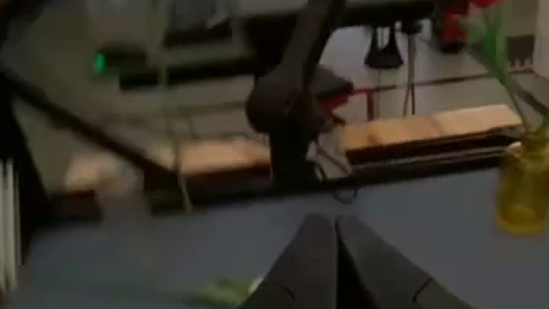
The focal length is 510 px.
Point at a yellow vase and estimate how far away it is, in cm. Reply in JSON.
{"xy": [527, 174], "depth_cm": 58.7}
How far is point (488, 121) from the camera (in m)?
0.84
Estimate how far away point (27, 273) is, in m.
0.63
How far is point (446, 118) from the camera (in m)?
0.87
